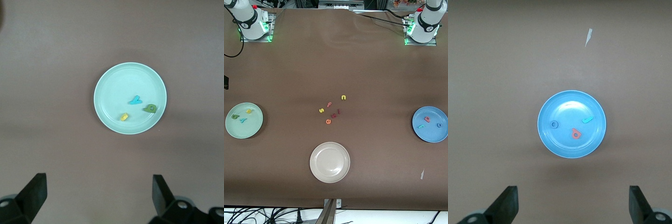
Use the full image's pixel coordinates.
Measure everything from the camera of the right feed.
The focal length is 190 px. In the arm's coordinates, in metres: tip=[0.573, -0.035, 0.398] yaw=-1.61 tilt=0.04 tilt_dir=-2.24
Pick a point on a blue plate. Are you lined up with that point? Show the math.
Blue plate: at (567, 104)
Going straight down, the gripper lands at: (578, 125)
Gap right in the image ~ -0.030 m
Gap up in the image ~ 0.063 m
Image right, in the arm's axes = (cos(yaw), sin(yaw)) = (cos(-1.61), sin(-1.61)) = (-0.039, -0.999)
Image up, in the arm's axes = (-sin(yaw), cos(yaw)) = (0.999, -0.039)
Move = gap right * image right + gap up * image up = -0.030 * (-0.039, -0.999) + 0.063 * (0.999, -0.039) = (0.064, 0.028) m
Target = tip + move = (0.573, -0.035) + (0.064, 0.028) = (0.637, -0.007) m
Length of the move = sqrt(0.064**2 + 0.028**2) = 0.070 m
Lined up (within 0.02 m)? 0.070 >= 0.02, so no
